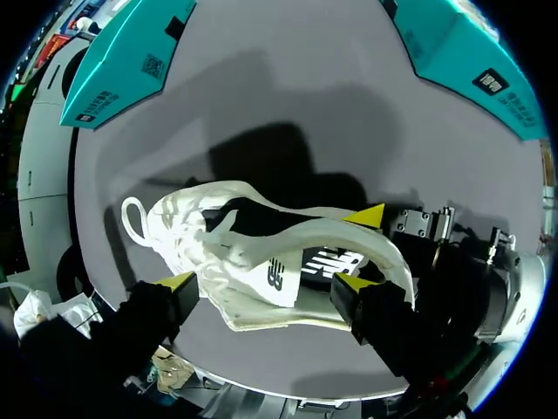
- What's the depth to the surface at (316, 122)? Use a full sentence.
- The distance between the camera and the surface at (316, 122) comes out to 18.3 cm.
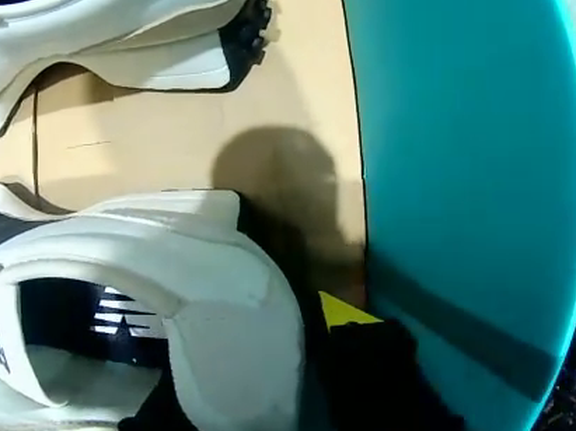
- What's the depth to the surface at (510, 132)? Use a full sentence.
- The distance between the camera and the surface at (510, 132) comes out to 6.0 cm.
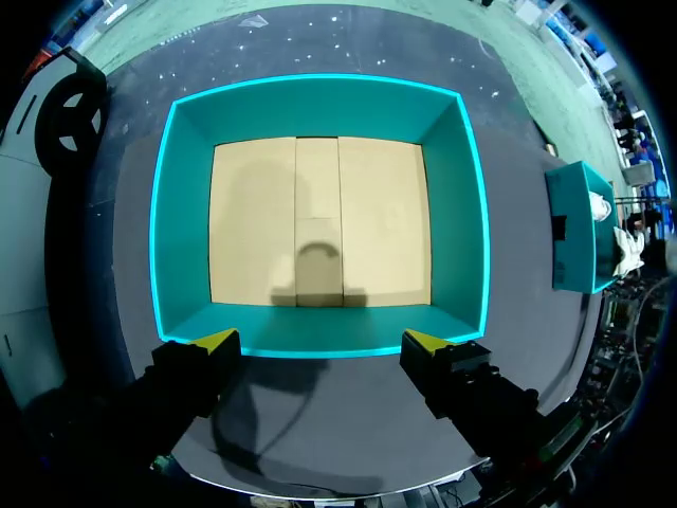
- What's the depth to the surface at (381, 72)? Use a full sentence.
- The distance between the camera and the surface at (381, 72) comes out to 32.4 cm.
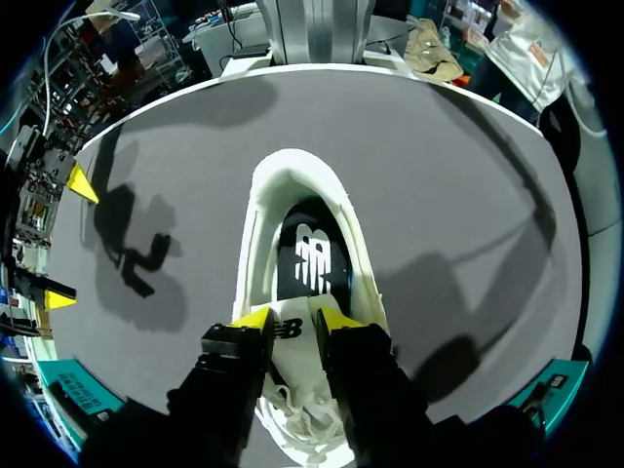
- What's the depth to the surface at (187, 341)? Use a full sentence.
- The distance between the camera and the surface at (187, 341) comes out to 18.7 cm.
